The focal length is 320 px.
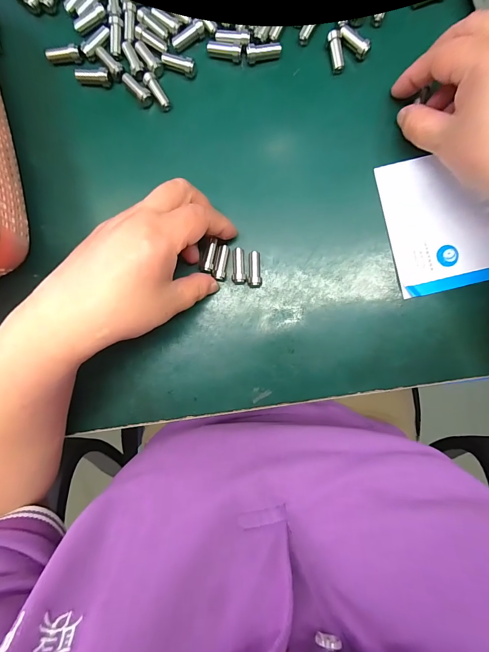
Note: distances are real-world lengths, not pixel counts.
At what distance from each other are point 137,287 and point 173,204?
6.0 centimetres

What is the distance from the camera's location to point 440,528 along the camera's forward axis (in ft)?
0.570

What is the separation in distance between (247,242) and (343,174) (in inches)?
3.62

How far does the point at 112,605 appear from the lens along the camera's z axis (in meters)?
0.150

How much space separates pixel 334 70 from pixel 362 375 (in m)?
0.239

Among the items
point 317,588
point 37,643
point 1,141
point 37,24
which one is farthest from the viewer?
point 37,24

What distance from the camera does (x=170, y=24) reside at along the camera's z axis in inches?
9.62

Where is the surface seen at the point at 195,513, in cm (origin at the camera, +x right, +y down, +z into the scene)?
(-2.9, 11.2, 19.1)

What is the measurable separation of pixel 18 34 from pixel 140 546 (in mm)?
385

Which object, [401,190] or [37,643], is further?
[401,190]

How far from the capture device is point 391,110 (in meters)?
0.249

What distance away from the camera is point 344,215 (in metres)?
0.251

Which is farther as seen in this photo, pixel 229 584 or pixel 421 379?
pixel 421 379

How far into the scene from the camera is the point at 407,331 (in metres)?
0.254

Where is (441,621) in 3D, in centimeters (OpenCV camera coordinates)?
(9.3, 14.0, 15.2)

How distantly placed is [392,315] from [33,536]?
29.4 cm

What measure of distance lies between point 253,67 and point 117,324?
0.752 ft

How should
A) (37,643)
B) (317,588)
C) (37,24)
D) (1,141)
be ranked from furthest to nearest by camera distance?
(37,24) > (1,141) > (317,588) > (37,643)

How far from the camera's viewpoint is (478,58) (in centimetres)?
17.8

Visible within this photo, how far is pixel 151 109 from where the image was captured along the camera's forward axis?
0.254 metres

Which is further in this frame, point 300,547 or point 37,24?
point 37,24

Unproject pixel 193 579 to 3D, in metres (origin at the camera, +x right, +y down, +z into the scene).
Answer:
(-0.026, 0.130, 0.165)

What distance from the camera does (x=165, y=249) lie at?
187 mm
